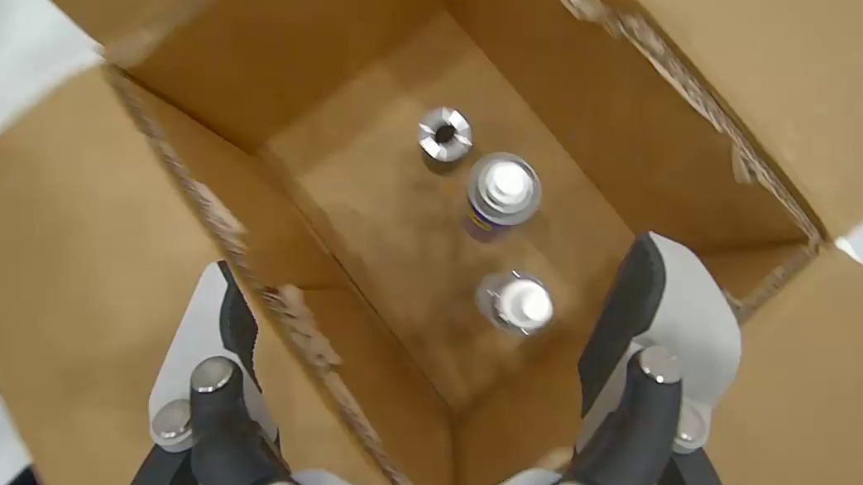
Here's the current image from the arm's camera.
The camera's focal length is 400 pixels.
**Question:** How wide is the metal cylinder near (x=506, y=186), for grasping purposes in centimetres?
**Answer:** 4.4

